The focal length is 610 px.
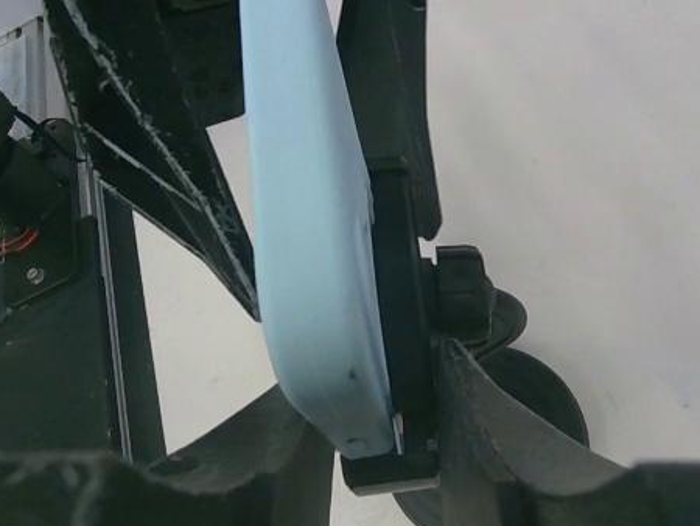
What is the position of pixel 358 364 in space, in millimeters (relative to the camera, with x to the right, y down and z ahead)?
(1, 14, 83)

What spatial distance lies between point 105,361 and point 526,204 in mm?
319

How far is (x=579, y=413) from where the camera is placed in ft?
1.011

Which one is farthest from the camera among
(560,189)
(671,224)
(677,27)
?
(677,27)

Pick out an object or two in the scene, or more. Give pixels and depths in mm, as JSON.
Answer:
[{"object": "phone", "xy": [305, 196], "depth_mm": 88}]

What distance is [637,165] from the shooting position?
0.383 meters

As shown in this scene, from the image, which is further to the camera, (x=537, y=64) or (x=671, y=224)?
(x=537, y=64)

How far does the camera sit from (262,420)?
0.311 ft

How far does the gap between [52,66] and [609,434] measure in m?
0.663

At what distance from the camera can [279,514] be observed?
6.7 cm

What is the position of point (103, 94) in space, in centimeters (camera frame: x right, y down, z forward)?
(-6.9, -4.7, 17.6)

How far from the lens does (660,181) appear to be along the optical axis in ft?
1.219

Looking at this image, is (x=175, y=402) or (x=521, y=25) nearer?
(x=175, y=402)

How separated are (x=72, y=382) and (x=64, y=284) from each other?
8.9cm

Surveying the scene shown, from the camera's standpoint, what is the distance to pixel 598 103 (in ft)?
1.366

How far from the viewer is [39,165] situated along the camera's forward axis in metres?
0.536

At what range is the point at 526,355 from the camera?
331 millimetres
